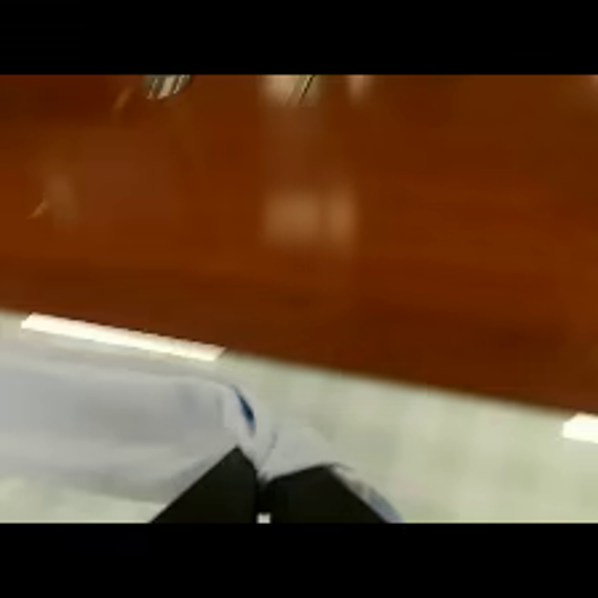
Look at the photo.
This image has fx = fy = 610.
1. Check: the spot at (x=76, y=188) nearer than 40 centimetres to camera?
No
2. What is the true 3D distance from the spot at (x=76, y=188) to the spot at (x=134, y=142), in cm? Answer in a sentence.
The spot at (x=134, y=142) lies at a distance from the spot at (x=76, y=188) of about 9.8 centimetres.
3. Estimate the distance between the camera and the spot at (x=150, y=249). Answer in cm. Answer in a sentence.
The range from the camera to the spot at (x=150, y=249) is 74.3 centimetres.
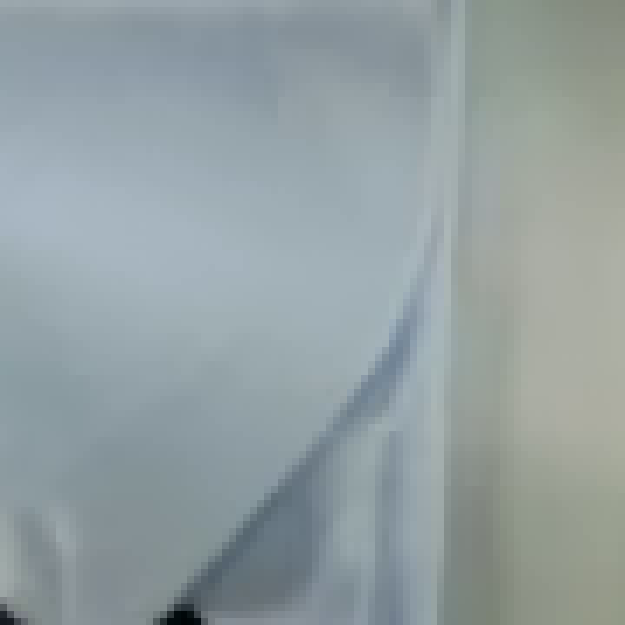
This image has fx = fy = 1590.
4. Check: the spot at (x=225, y=163) nearer than 40 centimetres to camera?
Yes
5. What is the true 3D distance from the spot at (x=225, y=163) to the spot at (x=482, y=72), in cm? Answer in a sentence.
The spot at (x=482, y=72) lies at a distance from the spot at (x=225, y=163) of about 3.4 centimetres.
6. Estimate the distance between the camera and the spot at (x=482, y=72). Answer in cm. Answer in a sentence.
The range from the camera to the spot at (x=482, y=72) is 17.5 centimetres.
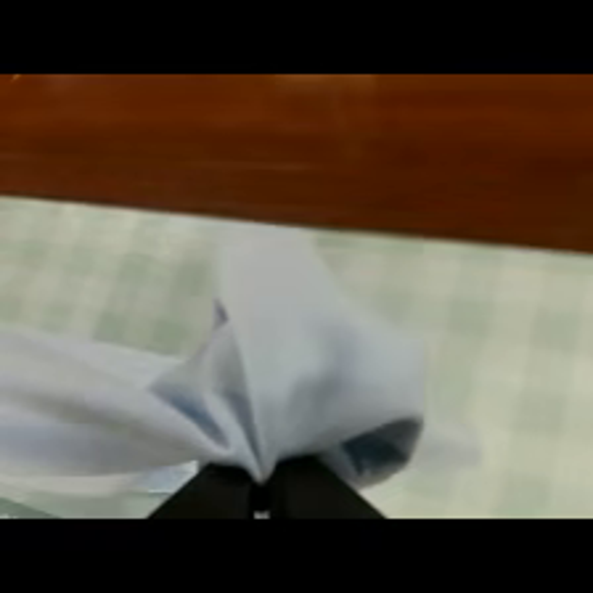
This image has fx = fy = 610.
7. Check: the spot at (x=499, y=215) nearer than 30 centimetres to camera?
No
8. What is the true 3D distance from the spot at (x=496, y=289) to the spot at (x=575, y=340), in cm? Answer in a sentence.
The spot at (x=575, y=340) lies at a distance from the spot at (x=496, y=289) of about 7.9 centimetres.
9. Estimate the distance between the camera and the spot at (x=416, y=459). Answer in cm. Answer in a sentence.
The range from the camera to the spot at (x=416, y=459) is 54.7 centimetres.
